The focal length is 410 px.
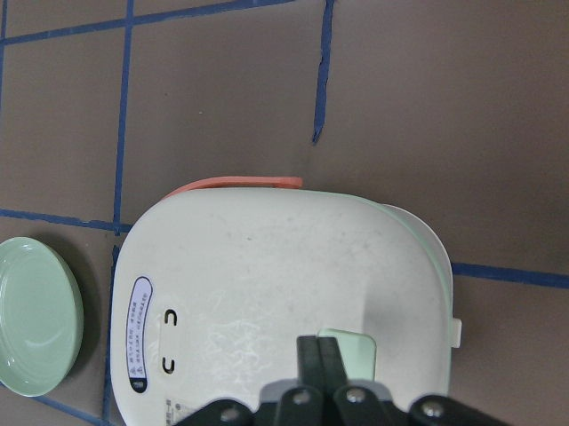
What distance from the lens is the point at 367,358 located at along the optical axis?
17.6cm

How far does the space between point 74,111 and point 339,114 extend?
345 mm

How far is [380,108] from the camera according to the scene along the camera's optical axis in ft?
1.174

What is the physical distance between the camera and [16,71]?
1.845ft

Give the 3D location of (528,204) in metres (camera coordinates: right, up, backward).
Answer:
(0.183, 0.006, -0.311)

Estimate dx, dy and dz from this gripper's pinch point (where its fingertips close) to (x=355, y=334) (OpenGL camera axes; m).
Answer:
(0.018, 0.006, -0.018)

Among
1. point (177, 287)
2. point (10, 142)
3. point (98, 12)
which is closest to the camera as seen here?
point (177, 287)

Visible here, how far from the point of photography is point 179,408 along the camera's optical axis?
213 millimetres

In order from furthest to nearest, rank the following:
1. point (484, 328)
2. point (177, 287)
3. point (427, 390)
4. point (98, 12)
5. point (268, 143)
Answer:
point (98, 12) > point (268, 143) > point (484, 328) > point (177, 287) > point (427, 390)

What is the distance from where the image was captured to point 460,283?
330mm

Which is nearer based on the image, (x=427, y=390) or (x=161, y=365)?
(x=427, y=390)

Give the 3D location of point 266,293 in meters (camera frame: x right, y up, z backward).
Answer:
(-0.009, -0.038, -0.193)

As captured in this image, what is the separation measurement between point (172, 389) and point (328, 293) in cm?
10.1

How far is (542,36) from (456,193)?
0.132m

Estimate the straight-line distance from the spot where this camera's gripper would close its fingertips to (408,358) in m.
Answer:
0.042

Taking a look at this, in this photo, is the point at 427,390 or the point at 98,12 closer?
the point at 427,390

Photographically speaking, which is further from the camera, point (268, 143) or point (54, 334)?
point (54, 334)

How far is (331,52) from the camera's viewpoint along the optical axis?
37.6 cm

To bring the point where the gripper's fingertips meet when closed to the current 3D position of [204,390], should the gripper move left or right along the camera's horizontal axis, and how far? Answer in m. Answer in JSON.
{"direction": "left", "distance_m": 0.053}

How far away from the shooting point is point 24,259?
54.4cm

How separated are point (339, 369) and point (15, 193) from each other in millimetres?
585

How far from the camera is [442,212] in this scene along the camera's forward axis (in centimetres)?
33.7

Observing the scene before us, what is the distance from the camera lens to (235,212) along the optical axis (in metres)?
0.206

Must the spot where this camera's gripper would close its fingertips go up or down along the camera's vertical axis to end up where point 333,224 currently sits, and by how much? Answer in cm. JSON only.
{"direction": "up", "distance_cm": 5.3}

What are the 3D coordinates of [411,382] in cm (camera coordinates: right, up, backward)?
(5.3, -7.1, -17.4)

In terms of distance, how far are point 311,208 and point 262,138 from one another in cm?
22.5

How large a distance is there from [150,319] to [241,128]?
242mm
